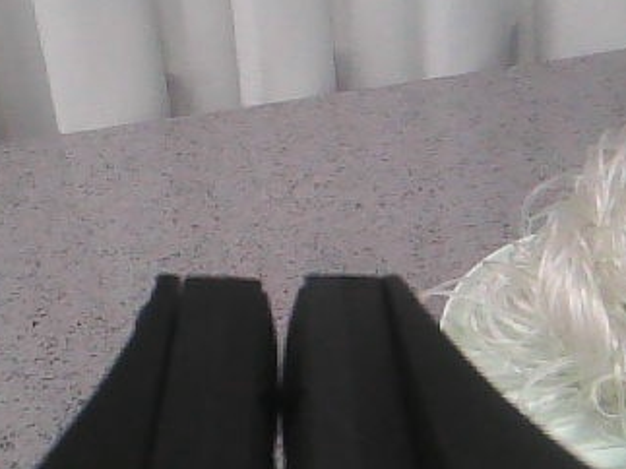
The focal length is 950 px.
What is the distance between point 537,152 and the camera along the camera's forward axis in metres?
0.583

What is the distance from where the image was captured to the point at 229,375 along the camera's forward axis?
95 mm

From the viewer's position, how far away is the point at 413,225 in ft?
1.727

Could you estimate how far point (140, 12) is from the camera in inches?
26.10

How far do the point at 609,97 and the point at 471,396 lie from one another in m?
0.585

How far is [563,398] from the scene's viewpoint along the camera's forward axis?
39.7 cm

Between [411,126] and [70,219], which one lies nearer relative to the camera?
[70,219]

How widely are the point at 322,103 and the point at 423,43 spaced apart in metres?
0.090

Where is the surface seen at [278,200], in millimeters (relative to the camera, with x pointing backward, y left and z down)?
(-566, 21, -20)

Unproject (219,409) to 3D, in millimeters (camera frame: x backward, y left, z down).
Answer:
(-90, 9, 16)

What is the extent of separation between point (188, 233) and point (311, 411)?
1.506 feet

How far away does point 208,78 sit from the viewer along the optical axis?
721 millimetres

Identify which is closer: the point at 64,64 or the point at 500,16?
the point at 64,64

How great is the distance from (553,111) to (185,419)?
572mm

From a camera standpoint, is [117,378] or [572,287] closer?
[117,378]

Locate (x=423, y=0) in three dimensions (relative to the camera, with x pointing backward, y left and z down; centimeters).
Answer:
(-67.4, -8.0, -16.8)

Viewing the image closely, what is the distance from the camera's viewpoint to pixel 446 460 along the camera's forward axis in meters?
0.078

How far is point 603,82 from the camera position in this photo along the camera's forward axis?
65.4 centimetres

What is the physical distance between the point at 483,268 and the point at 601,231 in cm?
8.2

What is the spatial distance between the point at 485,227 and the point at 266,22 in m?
0.238

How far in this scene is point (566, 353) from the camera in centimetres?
37.1

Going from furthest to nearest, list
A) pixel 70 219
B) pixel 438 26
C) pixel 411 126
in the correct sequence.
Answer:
pixel 438 26 > pixel 411 126 > pixel 70 219

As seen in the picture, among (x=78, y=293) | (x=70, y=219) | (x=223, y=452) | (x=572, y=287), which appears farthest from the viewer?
(x=70, y=219)
